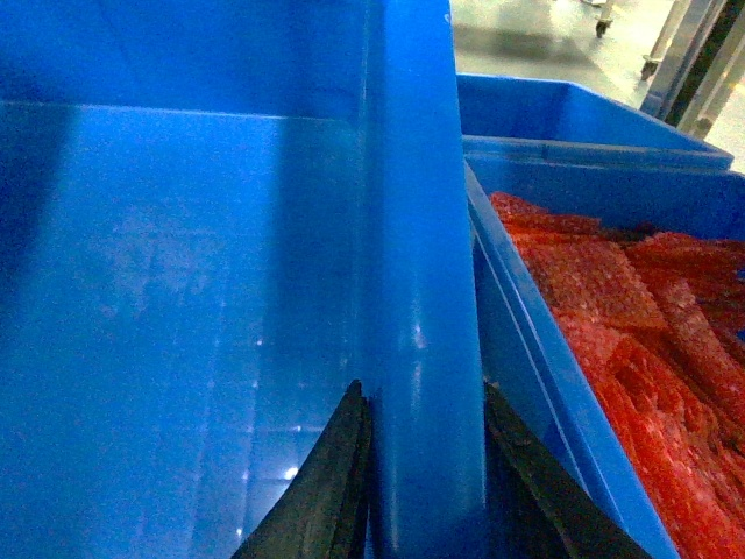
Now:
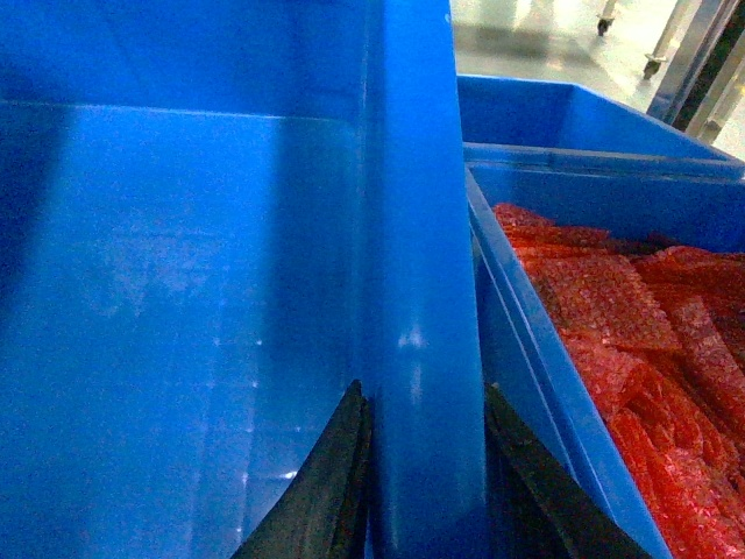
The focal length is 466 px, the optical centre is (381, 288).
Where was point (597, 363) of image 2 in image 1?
[586, 339]
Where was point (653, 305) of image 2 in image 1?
[641, 287]
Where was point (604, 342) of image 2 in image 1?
[593, 321]
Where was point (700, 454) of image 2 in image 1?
[682, 421]
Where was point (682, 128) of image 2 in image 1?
[674, 124]
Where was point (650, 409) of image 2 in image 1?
[635, 379]
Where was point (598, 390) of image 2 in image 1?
[587, 363]
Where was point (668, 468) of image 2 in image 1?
[649, 428]
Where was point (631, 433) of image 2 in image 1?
[615, 398]
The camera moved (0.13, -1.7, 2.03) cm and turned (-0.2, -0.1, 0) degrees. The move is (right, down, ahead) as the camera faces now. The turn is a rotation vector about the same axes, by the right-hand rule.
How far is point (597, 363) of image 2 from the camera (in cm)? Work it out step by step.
In image 1: (586, 339)
Lens distortion: small
With the camera's turn undone = (586, 339) rotated by (0.2, 0.1, 0) degrees = (587, 337)
Disparity in y = 337 - 363 = -26 px
Pixels from centre = 337 - 288 = 49 px
Depth = (focal length * move down - pixels from centre * move ahead) / disparity = (466 * (-1.7) - 49 * 2.03) / (-26) = (-792.2 - 99.47) / (-26) = -891.67 / (-26) = 34.3 cm
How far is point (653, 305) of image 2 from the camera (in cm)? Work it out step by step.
In image 1: (641, 287)
Lens distortion: small
With the camera's turn undone = (641, 287) rotated by (0.2, 0.1, 0) degrees = (642, 285)
Disparity in y = 285 - 305 = -20 px
Pixels from centre = 285 - 288 = -3 px
Depth = (focal length * move down - pixels from centre * move ahead) / disparity = (466 * (-1.7) - (-3) * 2.03) / (-20) = (-792.2 - (-6.09)) / (-20) = -786.11 / (-20) = 39.3 cm
